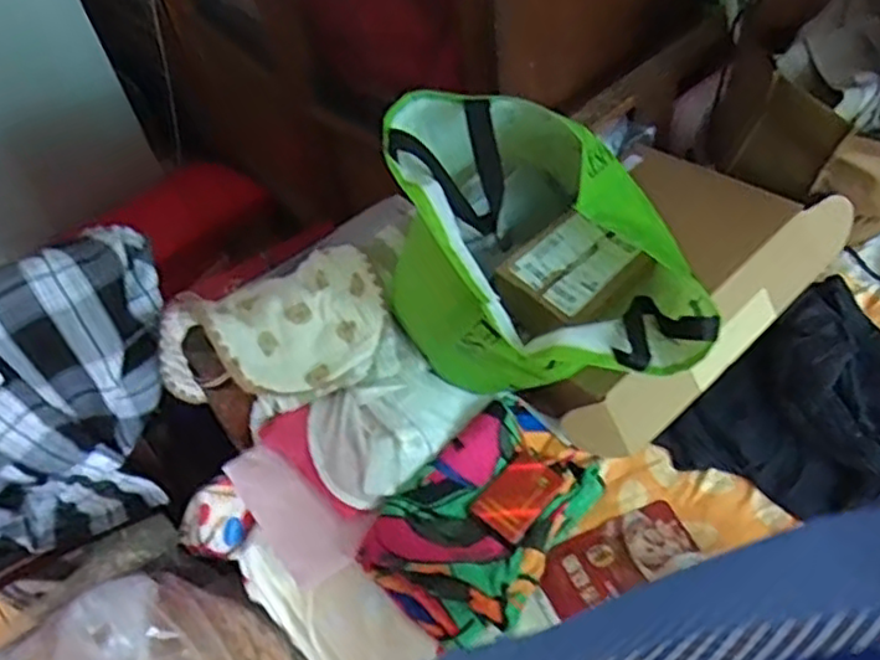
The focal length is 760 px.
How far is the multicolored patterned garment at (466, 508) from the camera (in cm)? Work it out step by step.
Edges: (546, 429), (411, 619)
True size ≈ 22.9 cm
Apparent size = sqrt((546 - 411)^2 + (619 - 429)^2) = 233 px
Depth = focal length * true size / apparent size = 760 * 22.9 / 233 = 74.7 cm
